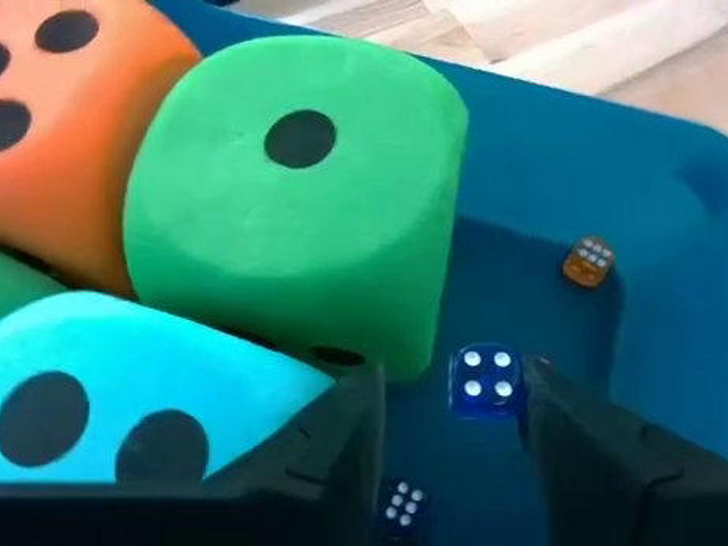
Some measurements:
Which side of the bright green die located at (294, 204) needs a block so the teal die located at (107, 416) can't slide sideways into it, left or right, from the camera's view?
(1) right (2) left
(2) left
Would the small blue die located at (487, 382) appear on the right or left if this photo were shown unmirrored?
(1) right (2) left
(1) right
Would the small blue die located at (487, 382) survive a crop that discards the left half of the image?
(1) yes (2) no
(1) yes
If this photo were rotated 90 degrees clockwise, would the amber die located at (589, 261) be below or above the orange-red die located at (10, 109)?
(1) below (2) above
(1) below
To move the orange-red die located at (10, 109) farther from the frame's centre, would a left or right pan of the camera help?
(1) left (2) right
(2) right
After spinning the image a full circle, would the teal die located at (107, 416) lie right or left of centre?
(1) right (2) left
(2) left
